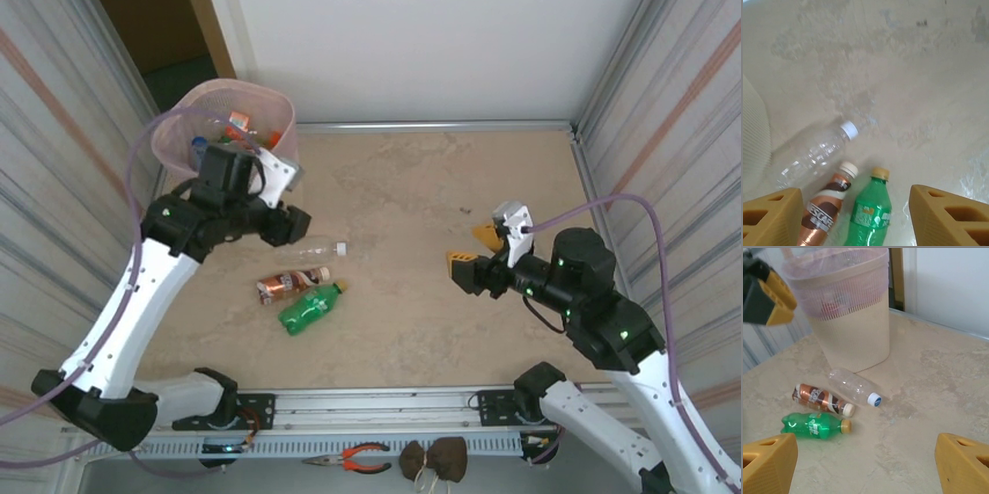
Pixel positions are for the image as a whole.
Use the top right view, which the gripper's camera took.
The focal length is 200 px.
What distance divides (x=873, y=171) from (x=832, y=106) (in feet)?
0.509

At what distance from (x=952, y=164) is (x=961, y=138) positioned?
0.060 m

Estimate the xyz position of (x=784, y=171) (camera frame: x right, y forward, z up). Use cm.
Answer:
(-14.9, 35.6, -8.9)

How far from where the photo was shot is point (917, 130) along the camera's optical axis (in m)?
0.410

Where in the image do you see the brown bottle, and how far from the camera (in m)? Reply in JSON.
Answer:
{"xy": [826, 210], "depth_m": 0.298}

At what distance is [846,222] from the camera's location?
346 mm

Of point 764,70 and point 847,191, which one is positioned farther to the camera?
point 764,70

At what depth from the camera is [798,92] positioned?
40.2 centimetres

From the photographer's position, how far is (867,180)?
1.214 ft

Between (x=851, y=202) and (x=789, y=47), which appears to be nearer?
(x=851, y=202)

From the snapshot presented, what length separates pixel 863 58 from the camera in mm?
444

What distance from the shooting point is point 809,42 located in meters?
0.440

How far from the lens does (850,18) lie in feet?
1.548

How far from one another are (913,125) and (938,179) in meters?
0.112

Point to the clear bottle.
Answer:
(813,156)

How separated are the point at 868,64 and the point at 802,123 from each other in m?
0.191

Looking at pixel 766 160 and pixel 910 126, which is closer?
pixel 766 160

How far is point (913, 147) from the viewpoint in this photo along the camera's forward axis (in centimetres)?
39.9

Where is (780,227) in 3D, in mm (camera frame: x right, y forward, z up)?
(-30, 67, -36)
